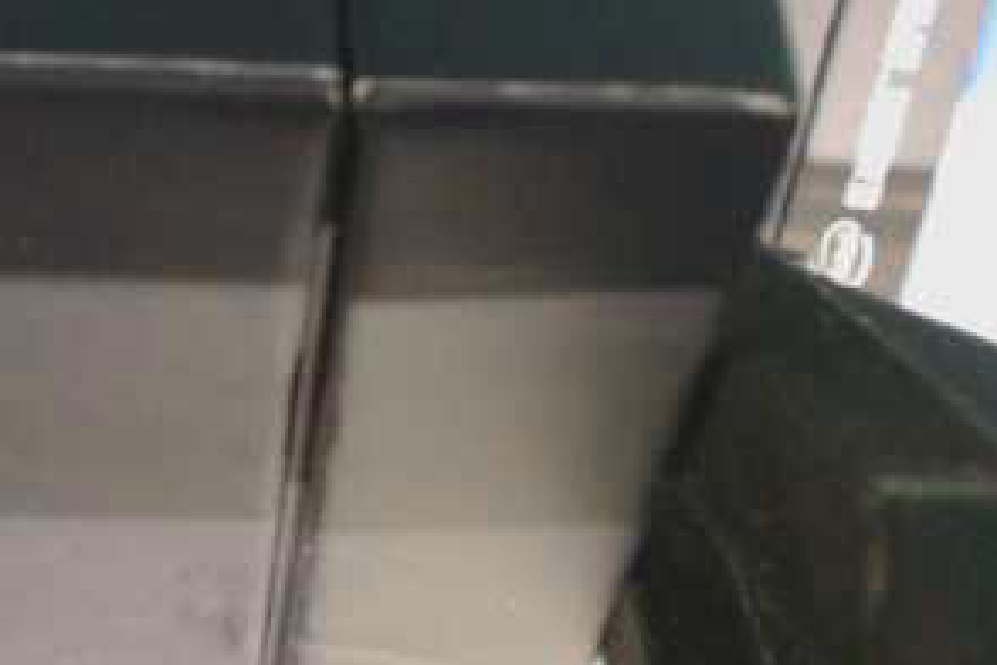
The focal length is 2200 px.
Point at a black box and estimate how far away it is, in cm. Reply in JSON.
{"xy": [568, 69], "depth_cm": 10.1}
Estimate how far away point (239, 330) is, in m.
0.113
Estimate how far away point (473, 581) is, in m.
0.131
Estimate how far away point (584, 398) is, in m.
0.118
